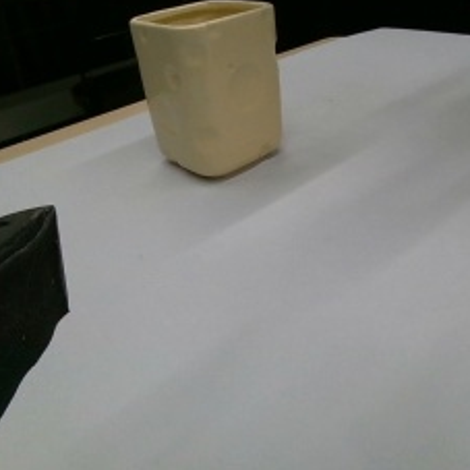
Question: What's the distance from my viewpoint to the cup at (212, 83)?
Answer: 11.6 in

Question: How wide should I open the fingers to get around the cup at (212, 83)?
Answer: 3.8 in

